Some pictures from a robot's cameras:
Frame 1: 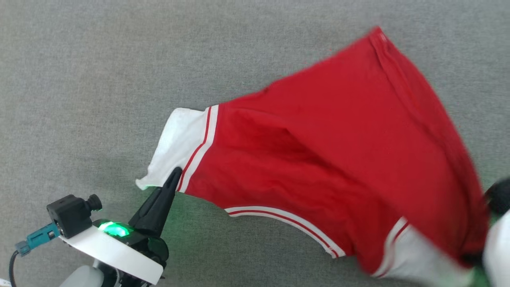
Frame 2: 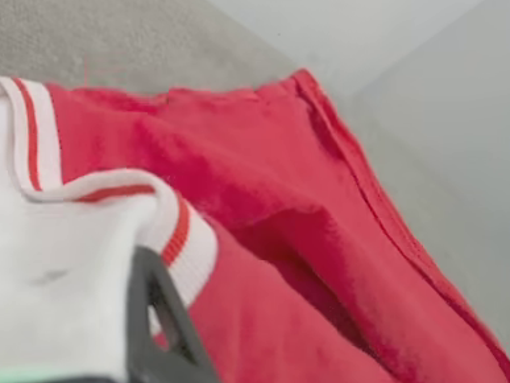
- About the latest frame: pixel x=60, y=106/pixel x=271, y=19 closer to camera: pixel x=60, y=106
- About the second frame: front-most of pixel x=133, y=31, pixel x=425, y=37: pixel x=133, y=31
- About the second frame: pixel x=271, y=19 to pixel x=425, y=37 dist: 201 mm
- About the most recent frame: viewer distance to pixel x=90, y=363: 77 mm
